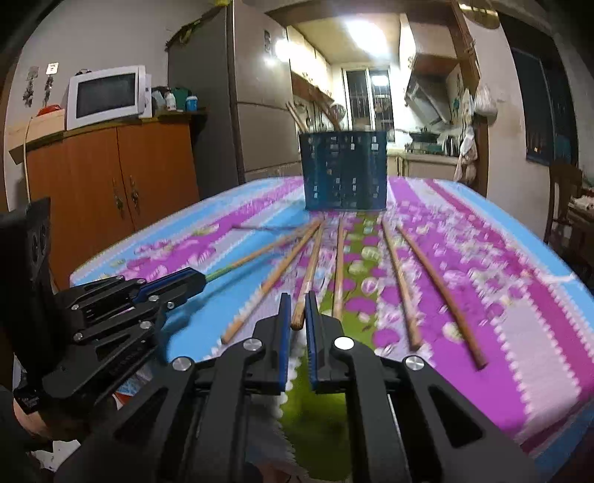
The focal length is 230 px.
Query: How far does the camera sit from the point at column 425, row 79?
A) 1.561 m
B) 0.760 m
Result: A) 1.561 m
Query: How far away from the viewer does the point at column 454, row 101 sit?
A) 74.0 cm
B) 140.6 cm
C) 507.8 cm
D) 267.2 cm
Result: B) 140.6 cm
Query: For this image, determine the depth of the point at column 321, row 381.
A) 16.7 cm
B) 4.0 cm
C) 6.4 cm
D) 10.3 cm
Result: C) 6.4 cm
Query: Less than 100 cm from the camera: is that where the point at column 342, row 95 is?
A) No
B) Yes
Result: A) No
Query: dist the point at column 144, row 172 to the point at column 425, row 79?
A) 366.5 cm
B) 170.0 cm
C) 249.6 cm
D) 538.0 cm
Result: C) 249.6 cm
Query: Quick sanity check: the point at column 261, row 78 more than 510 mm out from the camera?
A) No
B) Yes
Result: B) Yes
